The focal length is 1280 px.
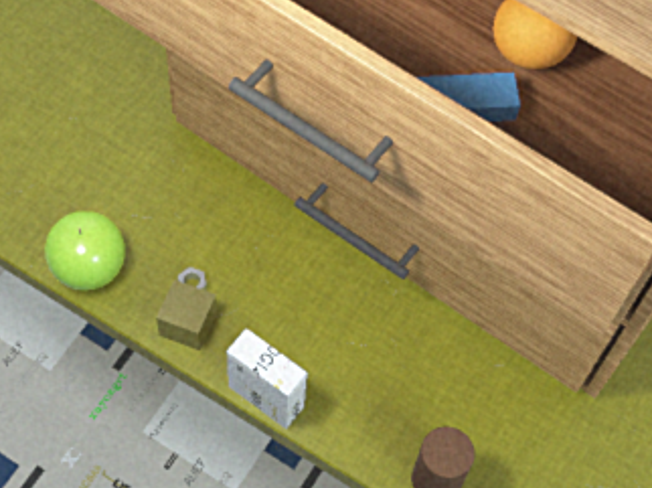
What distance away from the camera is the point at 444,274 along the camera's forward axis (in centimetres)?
122.4

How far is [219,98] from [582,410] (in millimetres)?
456

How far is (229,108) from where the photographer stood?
124.9 centimetres

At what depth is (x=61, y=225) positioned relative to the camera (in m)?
1.227

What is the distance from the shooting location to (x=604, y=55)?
103.7 cm

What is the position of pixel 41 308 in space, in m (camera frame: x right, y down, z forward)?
(-0.480, 0.110, 2.136)

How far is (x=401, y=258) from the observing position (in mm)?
1209

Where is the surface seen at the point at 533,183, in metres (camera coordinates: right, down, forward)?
(0.133, -0.039, 0.837)

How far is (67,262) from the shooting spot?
1.214 metres

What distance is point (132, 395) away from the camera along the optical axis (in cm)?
207.4

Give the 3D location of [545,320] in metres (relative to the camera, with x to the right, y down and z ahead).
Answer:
(0.195, 0.068, 1.167)

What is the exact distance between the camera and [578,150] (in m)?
0.994

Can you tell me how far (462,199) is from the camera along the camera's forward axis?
90.8cm
